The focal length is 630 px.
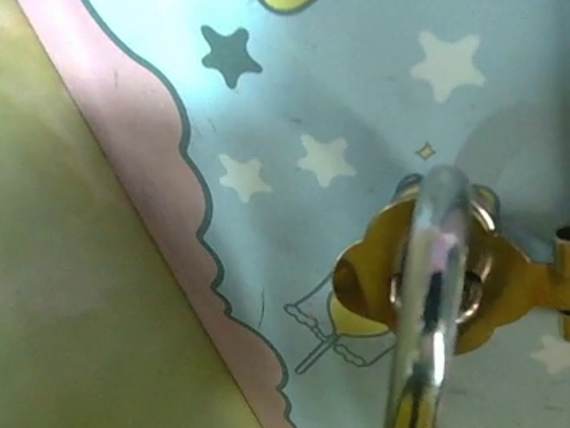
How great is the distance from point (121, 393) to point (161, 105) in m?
0.040

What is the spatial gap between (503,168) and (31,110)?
0.052 metres

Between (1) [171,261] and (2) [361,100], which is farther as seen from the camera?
(1) [171,261]

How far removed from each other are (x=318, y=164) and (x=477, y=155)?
18 mm

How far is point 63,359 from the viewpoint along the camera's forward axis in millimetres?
79

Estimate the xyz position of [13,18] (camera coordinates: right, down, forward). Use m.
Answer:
(-0.029, -0.021, 0.073)

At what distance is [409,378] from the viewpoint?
6.4 cm

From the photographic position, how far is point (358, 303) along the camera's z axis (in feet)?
0.223

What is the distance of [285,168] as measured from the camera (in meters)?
0.071

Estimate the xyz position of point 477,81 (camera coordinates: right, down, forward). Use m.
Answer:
(0.017, -0.012, 0.055)

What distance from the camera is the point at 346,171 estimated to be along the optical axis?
0.222 ft

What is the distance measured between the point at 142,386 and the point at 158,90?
4.2 cm

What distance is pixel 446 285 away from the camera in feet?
0.199

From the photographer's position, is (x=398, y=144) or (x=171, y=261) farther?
(x=171, y=261)

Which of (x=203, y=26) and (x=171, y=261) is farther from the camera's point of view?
(x=171, y=261)

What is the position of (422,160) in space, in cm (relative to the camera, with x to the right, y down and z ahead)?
(1.4, -0.5, 6.2)

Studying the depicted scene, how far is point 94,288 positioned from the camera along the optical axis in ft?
0.271

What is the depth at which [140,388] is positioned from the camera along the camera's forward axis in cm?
9.0

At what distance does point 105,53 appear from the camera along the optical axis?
71mm

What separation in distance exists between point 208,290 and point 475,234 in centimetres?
4.5
